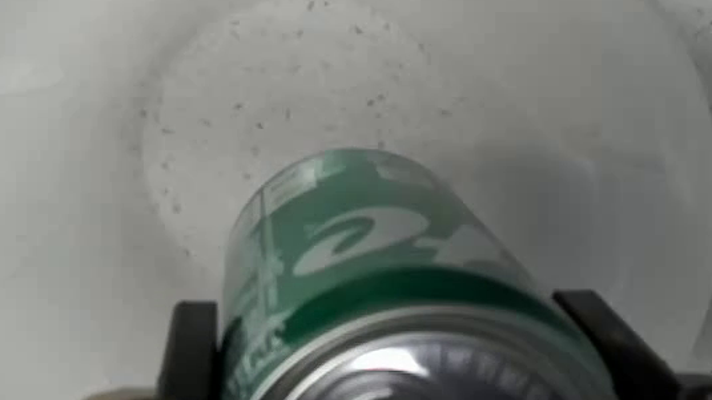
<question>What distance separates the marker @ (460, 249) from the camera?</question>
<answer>I can't find the marker in this picture.</answer>
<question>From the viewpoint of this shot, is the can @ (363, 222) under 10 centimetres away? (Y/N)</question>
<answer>N.</answer>
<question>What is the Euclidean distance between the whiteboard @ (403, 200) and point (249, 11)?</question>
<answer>I don't see any whiteboard in this image.</answer>
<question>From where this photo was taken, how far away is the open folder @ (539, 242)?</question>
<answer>I can't spot any open folder.</answer>
